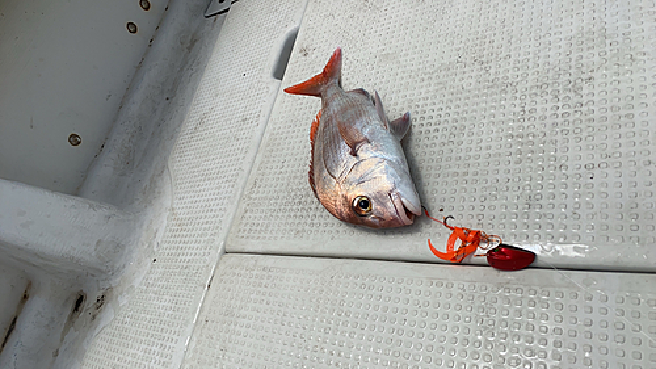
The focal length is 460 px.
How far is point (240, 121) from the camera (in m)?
0.839
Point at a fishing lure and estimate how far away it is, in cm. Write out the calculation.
Pixel: (474, 244)
Opposite edges: (428, 239), (532, 261)
Apparent size = sqrt((532 - 428)^2 + (261 - 239)^2) = 106 px
Physical size ≈ 11.6 cm
Depth = focal length * physical size / apparent size = 460 * 11.6 / 106 = 50.3 cm
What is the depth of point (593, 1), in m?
0.589
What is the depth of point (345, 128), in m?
0.585
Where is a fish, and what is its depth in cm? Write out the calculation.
Pixel: (358, 154)
Opposite edges: (323, 70), (389, 227)
Apparent size = sqrt((389 - 323)^2 + (227 - 70)^2) = 170 px
Physical size ≈ 21.2 cm
Depth = focal length * physical size / apparent size = 460 * 21.2 / 170 = 57.4 cm
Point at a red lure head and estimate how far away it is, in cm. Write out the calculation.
Pixel: (509, 258)
Opposite edges: (487, 256), (534, 259)
Apparent size = sqrt((534 - 487)^2 + (259 - 256)^2) = 47 px
Physical size ≈ 5.1 cm
Depth = focal length * physical size / apparent size = 460 * 5.1 / 47 = 49.9 cm
